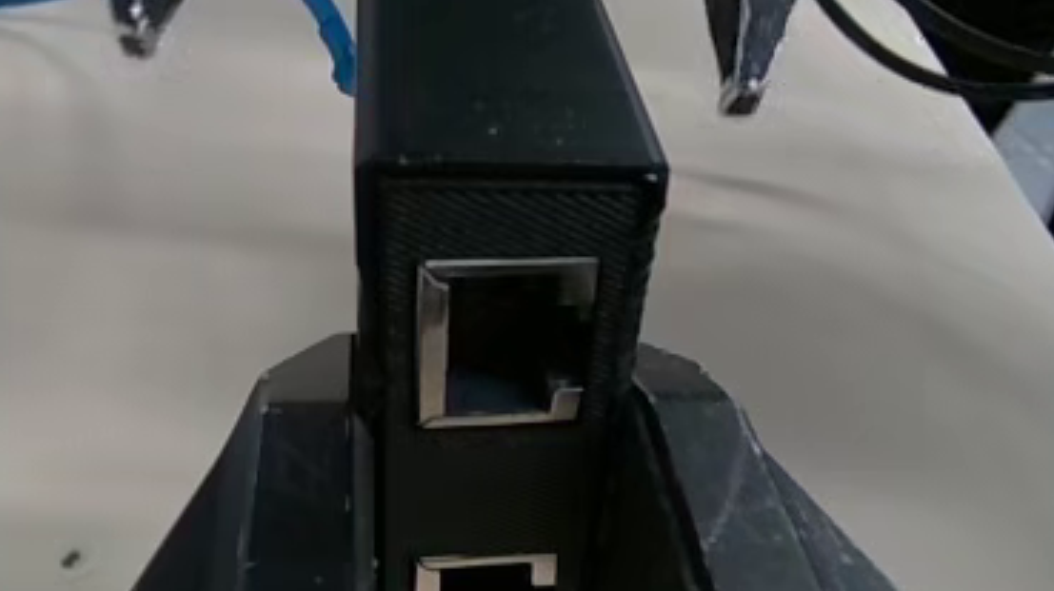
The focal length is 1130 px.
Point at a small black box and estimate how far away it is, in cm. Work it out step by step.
Position in the image: (509, 167)
Endpoints: (362, 303), (642, 308)
Apparent size = √((642 − 362)² + (308 − 303)²) = 280 px
Actual size ≈ 1.9 cm
Distance = focal length × actual size ÷ apparent size = 1130 × 1.9 ÷ 280 = 7.7 cm
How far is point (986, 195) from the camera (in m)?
0.35
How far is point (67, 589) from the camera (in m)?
0.21
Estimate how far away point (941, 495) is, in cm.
25.7
